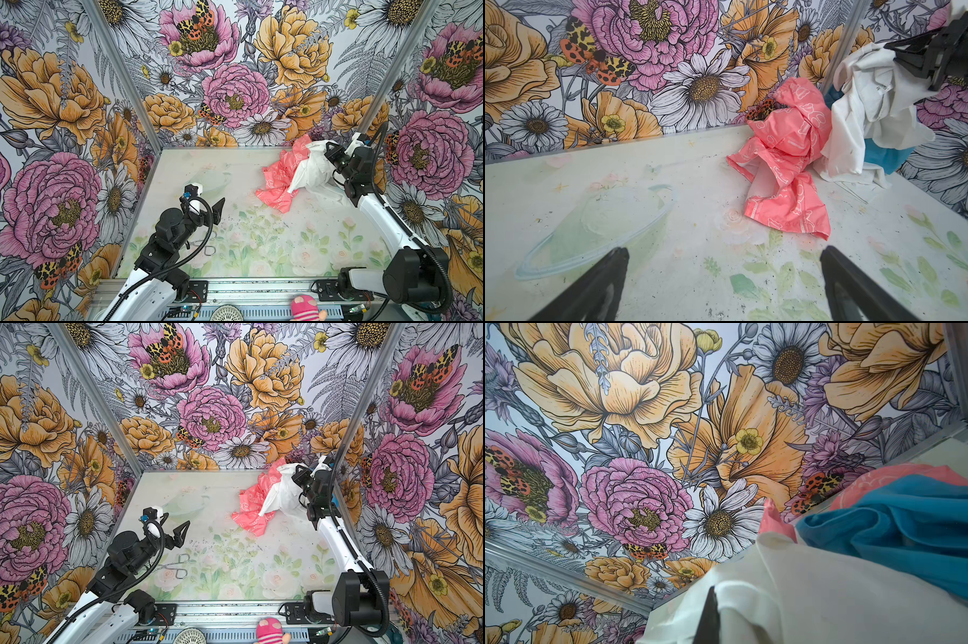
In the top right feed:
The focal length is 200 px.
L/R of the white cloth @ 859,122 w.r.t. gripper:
Right.
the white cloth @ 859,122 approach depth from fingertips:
32 cm.
